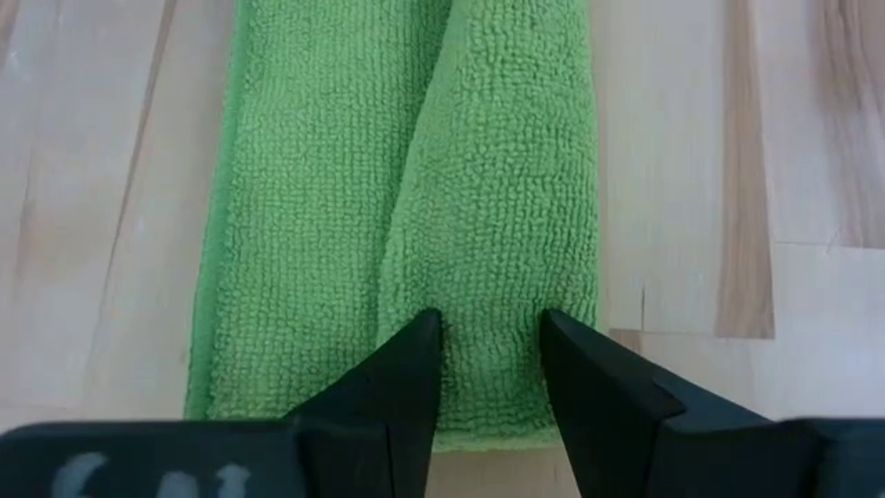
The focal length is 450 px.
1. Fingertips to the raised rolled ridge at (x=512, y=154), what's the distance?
Approx. 0.044 m.
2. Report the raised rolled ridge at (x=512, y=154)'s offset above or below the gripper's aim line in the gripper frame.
0.041 m up.
